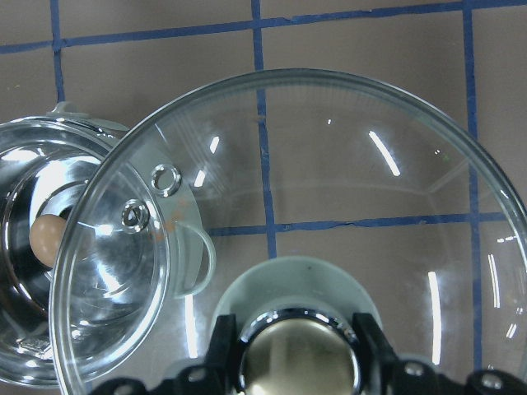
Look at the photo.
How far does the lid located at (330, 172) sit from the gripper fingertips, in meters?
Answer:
0.303 m
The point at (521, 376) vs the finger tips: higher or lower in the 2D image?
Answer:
lower
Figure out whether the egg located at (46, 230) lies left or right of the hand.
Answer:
left
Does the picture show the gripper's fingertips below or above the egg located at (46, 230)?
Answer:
below
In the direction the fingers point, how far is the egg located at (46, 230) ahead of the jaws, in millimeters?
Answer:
230 mm
